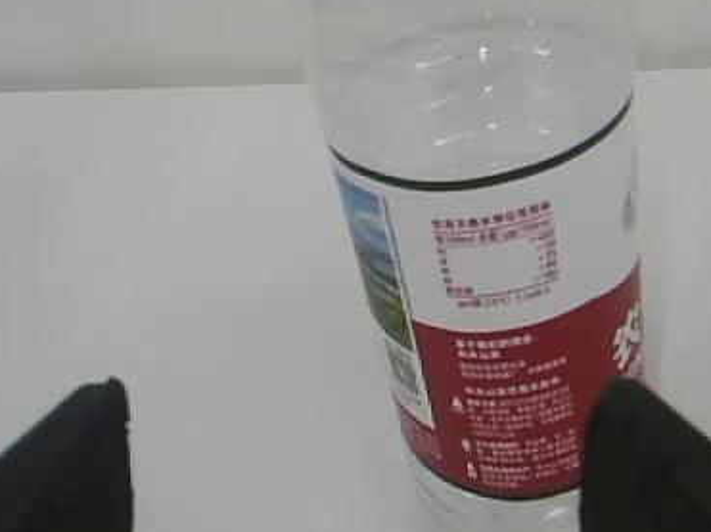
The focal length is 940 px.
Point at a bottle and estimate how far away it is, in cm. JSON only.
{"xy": [472, 71], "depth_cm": 16.5}
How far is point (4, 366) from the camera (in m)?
0.35
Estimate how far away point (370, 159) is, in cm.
17.7
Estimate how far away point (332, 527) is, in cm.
26.4
